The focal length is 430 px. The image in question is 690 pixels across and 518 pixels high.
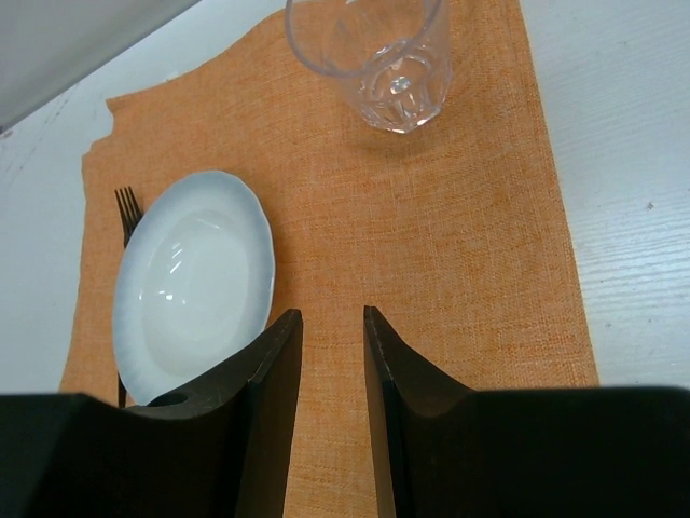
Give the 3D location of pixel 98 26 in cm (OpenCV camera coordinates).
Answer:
(-29.7, -28.2, 50.3)

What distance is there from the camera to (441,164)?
0.262 meters

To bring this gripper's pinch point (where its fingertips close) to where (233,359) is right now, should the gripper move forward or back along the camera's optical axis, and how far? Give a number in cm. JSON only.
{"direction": "back", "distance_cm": 5.1}

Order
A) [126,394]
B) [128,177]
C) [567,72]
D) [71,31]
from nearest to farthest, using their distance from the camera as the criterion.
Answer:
1. [567,72]
2. [126,394]
3. [128,177]
4. [71,31]

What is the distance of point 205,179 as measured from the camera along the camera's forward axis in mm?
320

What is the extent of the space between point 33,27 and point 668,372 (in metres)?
0.685

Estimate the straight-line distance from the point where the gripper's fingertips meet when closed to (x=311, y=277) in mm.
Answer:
140

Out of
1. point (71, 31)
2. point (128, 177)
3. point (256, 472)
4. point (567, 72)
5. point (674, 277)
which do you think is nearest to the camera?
point (256, 472)

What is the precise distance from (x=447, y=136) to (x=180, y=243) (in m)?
0.223

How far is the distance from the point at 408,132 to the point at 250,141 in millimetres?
132

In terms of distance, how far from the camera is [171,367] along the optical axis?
31.5 centimetres

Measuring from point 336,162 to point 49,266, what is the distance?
1.336ft

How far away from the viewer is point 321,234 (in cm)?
29.0

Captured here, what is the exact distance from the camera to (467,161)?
0.251 metres

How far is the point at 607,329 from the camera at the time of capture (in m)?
0.212

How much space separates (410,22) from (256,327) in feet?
0.732

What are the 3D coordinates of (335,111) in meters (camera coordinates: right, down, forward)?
(-0.008, -0.106, 0.299)

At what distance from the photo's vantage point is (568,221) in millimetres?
230

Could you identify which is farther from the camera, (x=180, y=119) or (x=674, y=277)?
(x=180, y=119)

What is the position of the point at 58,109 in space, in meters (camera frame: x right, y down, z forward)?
(-0.389, -0.206, 0.568)

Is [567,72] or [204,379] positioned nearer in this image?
[204,379]

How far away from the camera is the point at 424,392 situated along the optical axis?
77 mm

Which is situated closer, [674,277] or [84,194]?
[674,277]

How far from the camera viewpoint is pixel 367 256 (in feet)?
0.898

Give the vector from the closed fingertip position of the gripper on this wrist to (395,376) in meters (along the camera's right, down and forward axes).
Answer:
(0.015, 0.004, -0.063)

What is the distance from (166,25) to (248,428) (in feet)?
1.742

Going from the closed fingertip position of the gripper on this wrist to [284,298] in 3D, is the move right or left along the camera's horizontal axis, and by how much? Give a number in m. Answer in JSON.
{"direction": "left", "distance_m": 0.038}
